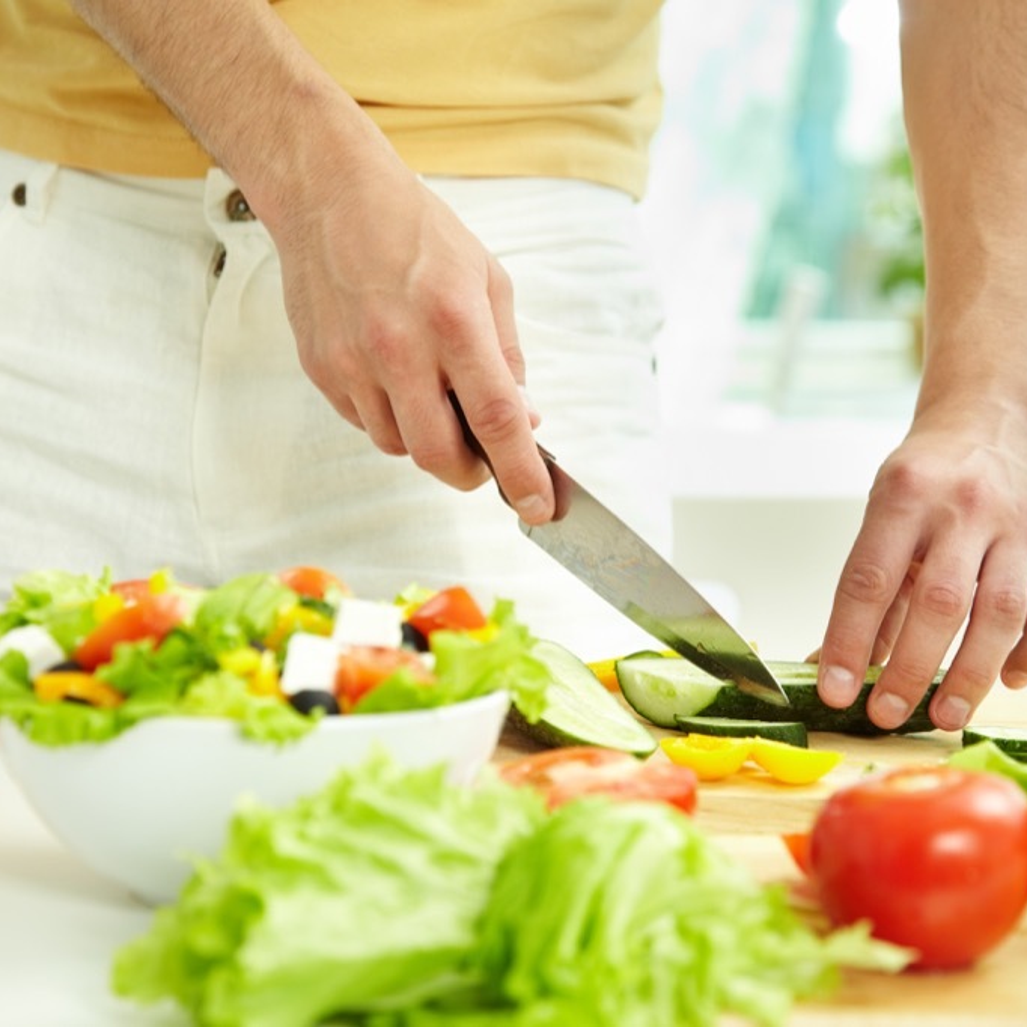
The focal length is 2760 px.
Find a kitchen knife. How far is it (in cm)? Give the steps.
Position in the image: (640, 582)
Endpoints: (449, 396), (788, 705)
Size in pixels = √((788 − 449)² + (705 − 396)²) = 459 px
Actual size ≈ 19.1 cm
Depth = focal length × actual size / size in pixels = 2760 × 19.1 / 459 = 114.8 cm
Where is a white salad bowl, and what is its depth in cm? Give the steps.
Position in the image: (207, 779)
Endpoints: (35, 812), (499, 728)
Size in pixels = √((499 − 35)² + (812 − 728)²) = 472 px
Actual size ≈ 14.3 cm
Depth = focal length × actual size / size in pixels = 2760 × 14.3 / 472 = 83.6 cm
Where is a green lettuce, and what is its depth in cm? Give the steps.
Position in the image: (476, 914)
Endpoints: (155, 914), (902, 952)
Size in pixels = √((902 − 155)² + (952 − 914)²) = 748 px
Actual size ≈ 20.4 cm
Depth = focal length × actual size / size in pixels = 2760 × 20.4 / 748 = 75.3 cm
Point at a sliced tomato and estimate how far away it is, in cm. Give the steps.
Position in the image: (603, 777)
Endpoints: (500, 768), (699, 785)
Size in pixels = √((699 − 500)² + (785 − 768)²) = 200 px
Actual size ≈ 6.8 cm
Depth = focal length × actual size / size in pixels = 2760 × 6.8 / 200 = 93.8 cm
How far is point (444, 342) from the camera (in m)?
1.07
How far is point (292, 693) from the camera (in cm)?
83.9
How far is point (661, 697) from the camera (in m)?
1.16
